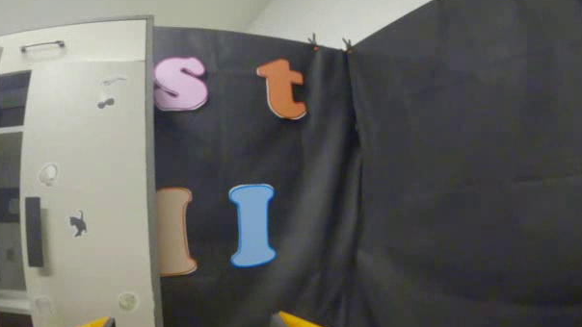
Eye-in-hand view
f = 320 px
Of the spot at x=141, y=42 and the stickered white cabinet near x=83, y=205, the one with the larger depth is the spot at x=141, y=42.
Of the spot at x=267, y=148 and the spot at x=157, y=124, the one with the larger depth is the spot at x=267, y=148.
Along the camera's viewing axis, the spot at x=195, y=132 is 102cm out.
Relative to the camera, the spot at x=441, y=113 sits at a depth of 99cm.
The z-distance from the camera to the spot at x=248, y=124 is 111cm.
